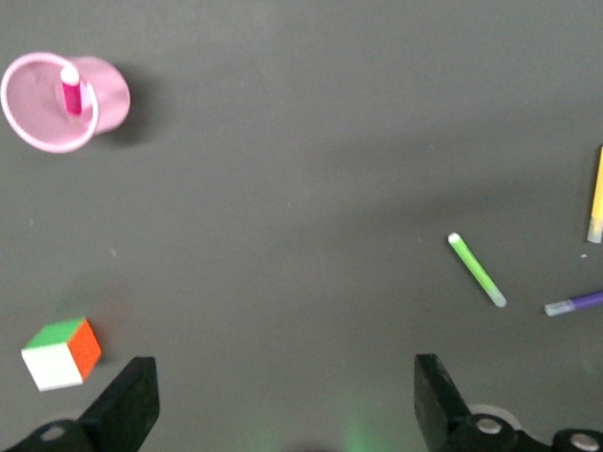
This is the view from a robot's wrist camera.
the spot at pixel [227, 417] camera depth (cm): 69.1
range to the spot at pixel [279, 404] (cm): 68.2
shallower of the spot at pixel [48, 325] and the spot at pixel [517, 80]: spot at pixel [517, 80]
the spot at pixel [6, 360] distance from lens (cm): 64.9
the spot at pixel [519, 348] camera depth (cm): 64.7
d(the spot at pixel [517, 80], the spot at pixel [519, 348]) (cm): 38.4
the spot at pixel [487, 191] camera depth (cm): 55.9
